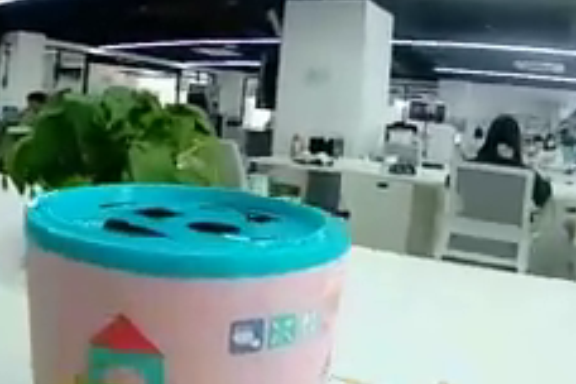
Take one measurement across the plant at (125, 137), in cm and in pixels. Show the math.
Real size ≈ 30.8 cm
Edges: (17, 142), (214, 134)
Size in the image = √((214 - 17)² + (142 - 134)²) = 197 px
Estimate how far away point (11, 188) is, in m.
1.569
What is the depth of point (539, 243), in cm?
261.0
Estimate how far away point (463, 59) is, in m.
5.554
